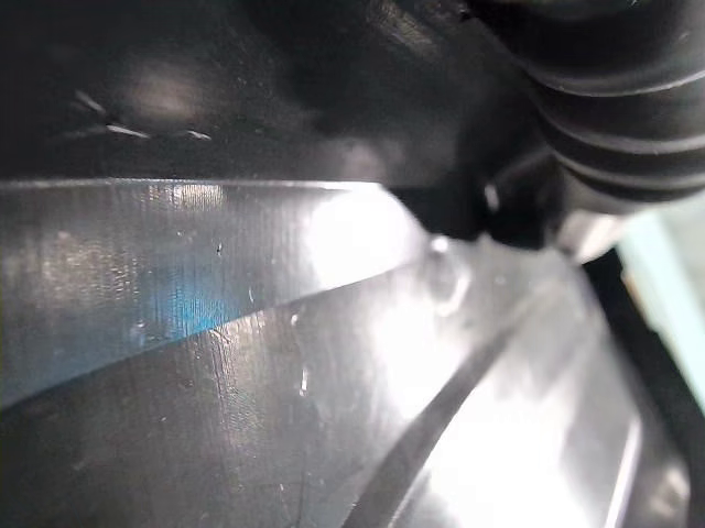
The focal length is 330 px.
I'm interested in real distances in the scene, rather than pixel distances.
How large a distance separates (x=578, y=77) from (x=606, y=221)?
4.5 cm

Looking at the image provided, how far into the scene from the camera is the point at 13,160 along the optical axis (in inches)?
1.60

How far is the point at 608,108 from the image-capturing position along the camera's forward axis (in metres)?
0.06

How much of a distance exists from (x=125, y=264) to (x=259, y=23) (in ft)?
0.13

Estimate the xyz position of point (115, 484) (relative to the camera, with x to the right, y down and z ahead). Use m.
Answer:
(-0.033, 0.028, 0.044)

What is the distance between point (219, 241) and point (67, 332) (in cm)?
2.5

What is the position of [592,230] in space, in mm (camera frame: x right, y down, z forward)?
(65, -12, 96)

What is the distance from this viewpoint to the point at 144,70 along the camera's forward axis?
0.150 ft

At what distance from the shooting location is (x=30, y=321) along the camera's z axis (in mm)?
41

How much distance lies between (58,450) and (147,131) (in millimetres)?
45

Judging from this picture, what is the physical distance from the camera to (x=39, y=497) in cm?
3.9

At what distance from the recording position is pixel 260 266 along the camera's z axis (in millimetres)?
65

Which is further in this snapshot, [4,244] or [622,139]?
[622,139]

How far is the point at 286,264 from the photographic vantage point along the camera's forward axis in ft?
0.23

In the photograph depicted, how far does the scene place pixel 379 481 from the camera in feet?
0.25

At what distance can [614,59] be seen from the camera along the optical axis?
2.06 inches

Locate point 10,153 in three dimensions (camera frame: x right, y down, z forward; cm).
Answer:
(-4.3, -1.5, 4.0)
